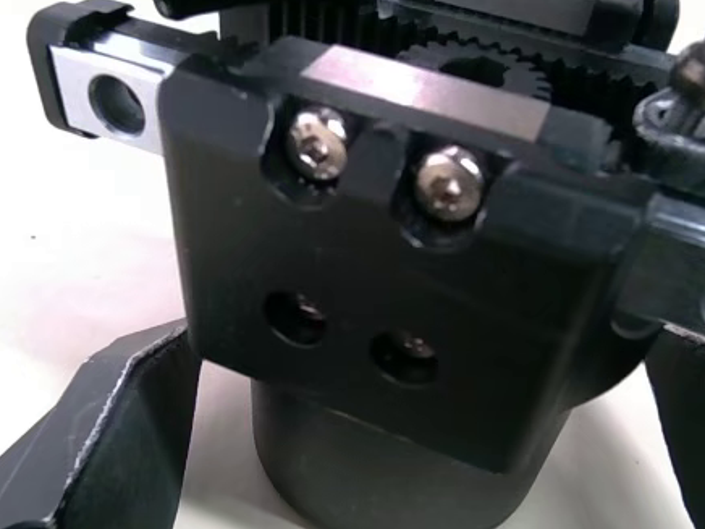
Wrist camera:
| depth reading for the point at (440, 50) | 69 mm |
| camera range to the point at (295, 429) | 81 mm |
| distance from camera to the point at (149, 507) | 74 mm |
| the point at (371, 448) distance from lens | 76 mm |
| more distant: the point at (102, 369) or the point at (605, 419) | the point at (605, 419) |
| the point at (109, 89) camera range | 67 mm |
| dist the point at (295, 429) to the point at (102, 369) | 25 mm |
